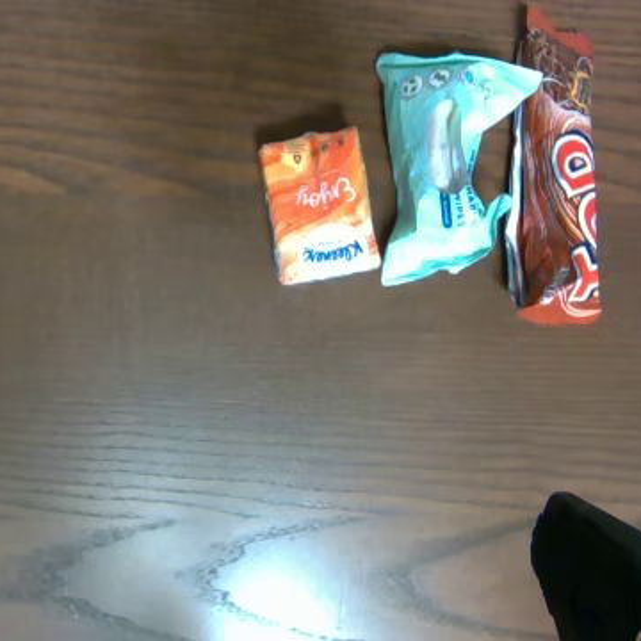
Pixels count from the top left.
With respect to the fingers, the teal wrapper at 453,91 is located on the right.
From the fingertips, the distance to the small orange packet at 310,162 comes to 23.2 centimetres.
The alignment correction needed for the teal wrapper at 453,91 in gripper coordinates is 9.6 centimetres to the right and 4.9 centimetres up.
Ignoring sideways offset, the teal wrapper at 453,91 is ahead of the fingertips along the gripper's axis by 23.5 centimetres.
